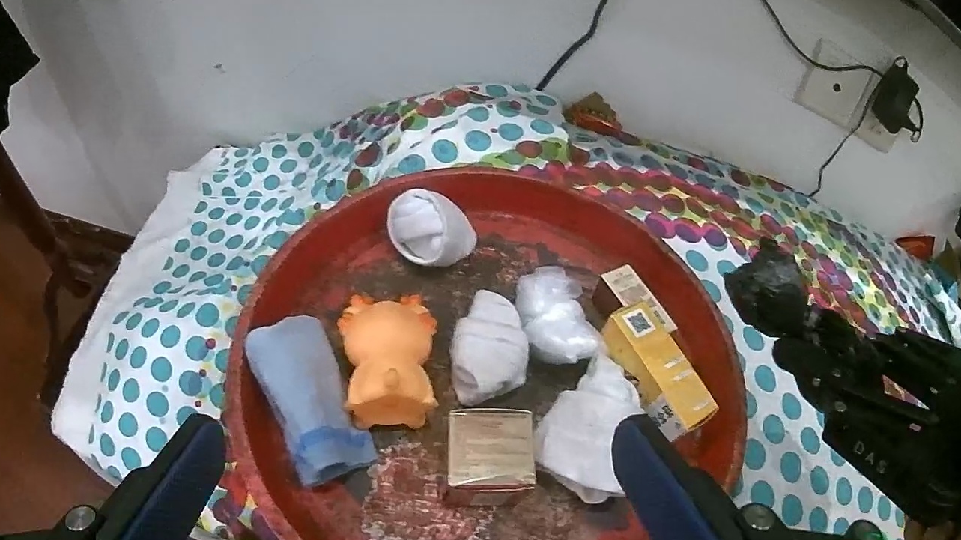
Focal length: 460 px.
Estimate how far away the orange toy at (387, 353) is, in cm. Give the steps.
Real span: about 7.2 cm
Edges: (387, 300), (388, 424)
Span in pixels = sqrt((388 - 387)^2 + (424 - 300)^2) = 124 px
Depth = focal length * real span / span in pixels = 460 * 7.2 / 124 = 26.7 cm
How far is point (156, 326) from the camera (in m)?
0.421
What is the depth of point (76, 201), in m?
1.011
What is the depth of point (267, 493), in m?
0.205
